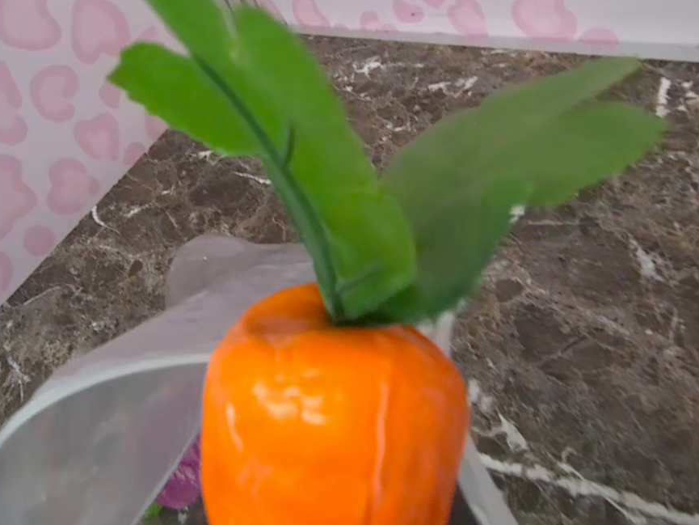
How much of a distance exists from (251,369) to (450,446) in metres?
0.026

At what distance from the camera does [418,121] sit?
1.532 ft

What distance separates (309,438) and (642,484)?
0.861ft

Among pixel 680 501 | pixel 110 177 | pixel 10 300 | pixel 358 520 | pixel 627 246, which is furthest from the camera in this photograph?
pixel 110 177

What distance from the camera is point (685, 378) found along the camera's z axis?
292 millimetres

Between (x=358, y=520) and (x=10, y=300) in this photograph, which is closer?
(x=358, y=520)

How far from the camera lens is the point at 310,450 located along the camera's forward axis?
0.220 ft

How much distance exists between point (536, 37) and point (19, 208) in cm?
57.0

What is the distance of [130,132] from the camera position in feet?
2.160

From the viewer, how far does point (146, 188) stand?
1.849 feet

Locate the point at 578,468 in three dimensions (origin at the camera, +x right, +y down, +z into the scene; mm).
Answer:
(111, 92, 288)

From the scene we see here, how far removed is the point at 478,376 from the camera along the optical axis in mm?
330

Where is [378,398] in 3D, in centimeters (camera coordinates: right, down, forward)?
(0.3, 1.4, 6.7)

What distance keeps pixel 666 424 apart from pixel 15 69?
628mm

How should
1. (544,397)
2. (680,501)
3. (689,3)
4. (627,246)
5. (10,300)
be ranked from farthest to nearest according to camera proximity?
(10,300) → (689,3) → (627,246) → (544,397) → (680,501)

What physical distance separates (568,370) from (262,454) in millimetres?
280

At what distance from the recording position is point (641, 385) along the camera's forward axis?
298 mm

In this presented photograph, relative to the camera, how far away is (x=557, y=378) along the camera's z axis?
0.314 meters

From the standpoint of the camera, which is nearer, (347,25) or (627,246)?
(627,246)

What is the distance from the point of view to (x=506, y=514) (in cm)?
25.1

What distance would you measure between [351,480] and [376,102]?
1.540 feet

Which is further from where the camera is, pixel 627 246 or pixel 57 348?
pixel 57 348

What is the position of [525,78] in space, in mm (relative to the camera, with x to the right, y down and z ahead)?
(148, -147, 452)
